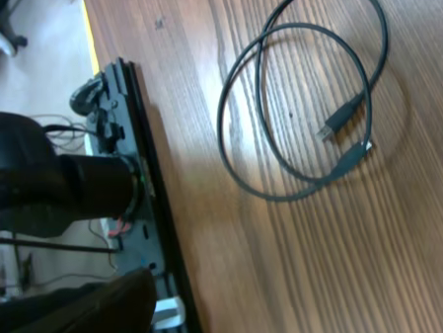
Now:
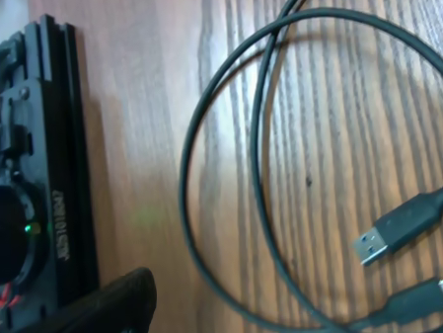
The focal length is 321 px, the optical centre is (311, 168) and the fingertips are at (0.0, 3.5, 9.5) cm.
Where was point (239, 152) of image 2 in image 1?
[250, 110]
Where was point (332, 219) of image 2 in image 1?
[306, 131]
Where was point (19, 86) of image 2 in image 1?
[110, 101]
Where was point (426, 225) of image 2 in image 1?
[349, 116]
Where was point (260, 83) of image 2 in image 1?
[257, 70]
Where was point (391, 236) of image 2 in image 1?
[333, 125]
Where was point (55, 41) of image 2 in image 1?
[126, 72]
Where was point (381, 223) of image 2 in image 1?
[328, 121]
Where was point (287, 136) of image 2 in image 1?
[276, 95]
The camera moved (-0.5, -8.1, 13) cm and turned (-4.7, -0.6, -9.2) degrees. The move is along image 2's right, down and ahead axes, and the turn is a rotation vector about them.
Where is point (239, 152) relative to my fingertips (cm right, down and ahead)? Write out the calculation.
In image 1: (250, 110)
Lens distortion: small
Corrected for the turn = (250, 110) rotated by (4.7, 0.6, 9.2) degrees = (265, 74)
Parallax in y = 74 - 152 = -78 px
Pixels from centre = 74 - 168 = -94 px
Depth = (focal length * move down - pixels from centre * move ahead) / parallax = (321 * (-8.1) - (-94) * 13) / (-78) = (-2600.1 - (-1222)) / (-78) = -1378.1 / (-78) = 17.7 cm
Right of the camera = (x - centre x) * depth / focal length = (239 - 311) * 17.7 / 321 = -4.0 cm
Down from the camera = (y - centre y) * depth / focal length = (152 - 168) * 17.7 / 321 = -0.9 cm
Offset = (right, down, depth) - fingertips = (-4.0, -0.9, 17.7) - (0.0, 3.5, 9.5) = (-4.0, -4.4, 8.2) cm
Between the fingers? no
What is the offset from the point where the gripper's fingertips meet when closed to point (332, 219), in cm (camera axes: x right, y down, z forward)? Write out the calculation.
In image 1: (306, 131)
Lens distortion: small
Corrected for the turn = (306, 131) rotated by (4.7, 0.6, 9.2) degrees = (317, 104)
Parallax in y = 104 - 219 = -115 px
Pixels from centre = 104 - 168 = -64 px
Depth = (focal length * move down - pixels from centre * move ahead) / parallax = (321 * (-8.1) - (-64) * 13) / (-115) = (-2600.1 - (-832)) / (-115) = -1768.1 / (-115) = 15.4 cm
Right of the camera = (x - centre x) * depth / focal length = (332 - 311) * 15.4 / 321 = 1.0 cm
Down from the camera = (y - centre y) * depth / focal length = (219 - 168) * 15.4 / 321 = 2.4 cm
Offset = (right, down, depth) - fingertips = (1.0, 2.4, 15.4) - (0.0, 3.5, 9.5) = (1.0, -1.1, 5.9) cm
Between the fingers? no
